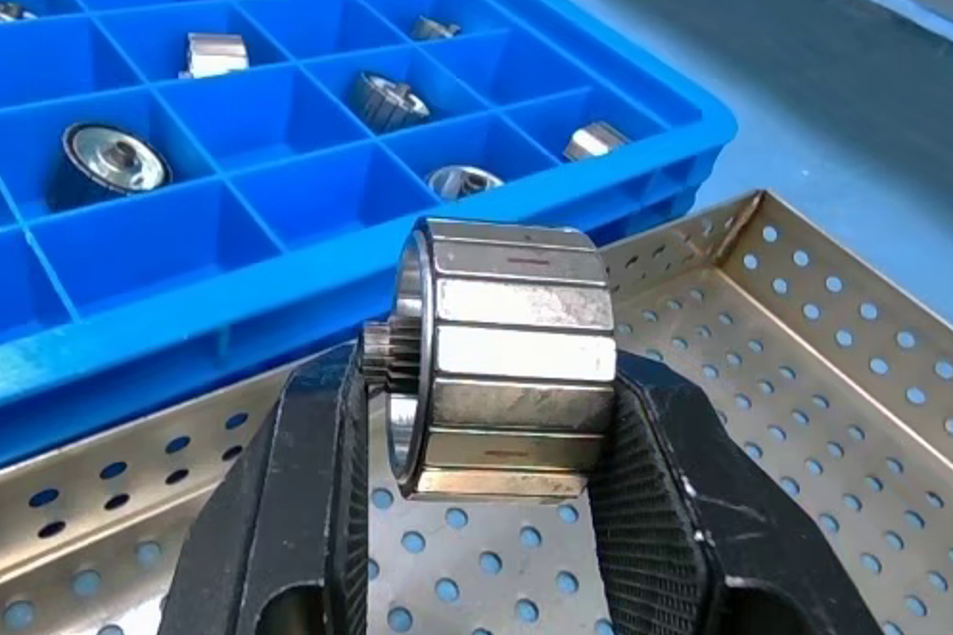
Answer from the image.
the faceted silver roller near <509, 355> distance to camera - 86 millimeters.
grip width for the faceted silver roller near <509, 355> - 31 millimeters.
